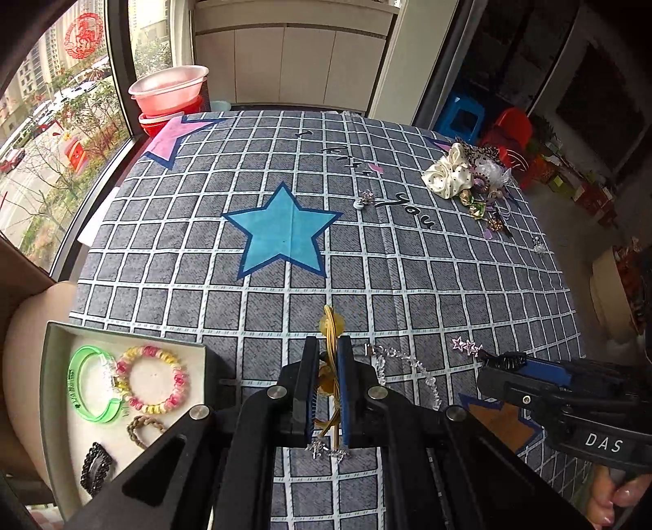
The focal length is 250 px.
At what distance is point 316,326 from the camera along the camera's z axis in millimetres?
222

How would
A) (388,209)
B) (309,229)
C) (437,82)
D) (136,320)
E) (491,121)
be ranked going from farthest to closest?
(491,121), (437,82), (388,209), (309,229), (136,320)

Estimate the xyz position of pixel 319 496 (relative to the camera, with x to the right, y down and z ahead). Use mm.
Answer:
(-8, 181, 152)

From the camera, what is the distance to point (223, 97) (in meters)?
1.215

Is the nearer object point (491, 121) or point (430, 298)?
point (430, 298)

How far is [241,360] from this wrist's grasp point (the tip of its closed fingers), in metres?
0.105

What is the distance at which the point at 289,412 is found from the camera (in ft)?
0.249

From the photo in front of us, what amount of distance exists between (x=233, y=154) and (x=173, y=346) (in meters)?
0.277

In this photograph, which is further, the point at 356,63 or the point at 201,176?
the point at 356,63

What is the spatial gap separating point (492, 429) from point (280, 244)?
12.07 inches

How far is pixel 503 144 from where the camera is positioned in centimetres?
116.5

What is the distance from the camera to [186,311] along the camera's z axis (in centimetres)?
20.8

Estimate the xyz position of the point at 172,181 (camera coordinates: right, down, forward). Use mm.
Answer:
(-216, -135, 279)

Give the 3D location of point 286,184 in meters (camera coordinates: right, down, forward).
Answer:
(-0.053, -0.118, 0.298)

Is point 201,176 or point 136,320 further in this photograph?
point 201,176

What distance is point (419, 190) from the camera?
335 mm

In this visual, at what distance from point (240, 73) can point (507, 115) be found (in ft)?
5.727

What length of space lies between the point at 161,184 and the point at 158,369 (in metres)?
0.247

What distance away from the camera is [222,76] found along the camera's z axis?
3.508 feet

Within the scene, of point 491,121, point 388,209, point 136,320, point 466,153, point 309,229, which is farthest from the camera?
point 491,121

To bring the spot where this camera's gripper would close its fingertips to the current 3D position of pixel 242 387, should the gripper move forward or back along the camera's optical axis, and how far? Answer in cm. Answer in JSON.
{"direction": "forward", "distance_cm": 5.6}

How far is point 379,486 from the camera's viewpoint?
160 mm

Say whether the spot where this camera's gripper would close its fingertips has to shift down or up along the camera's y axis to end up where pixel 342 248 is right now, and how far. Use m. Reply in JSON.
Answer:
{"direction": "up", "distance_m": 0.067}

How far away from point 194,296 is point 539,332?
1.411ft

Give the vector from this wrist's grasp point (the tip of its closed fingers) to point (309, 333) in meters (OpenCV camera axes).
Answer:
(-0.017, 0.013, 0.087)

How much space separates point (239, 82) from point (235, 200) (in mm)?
1485

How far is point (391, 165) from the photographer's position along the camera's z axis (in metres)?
0.353
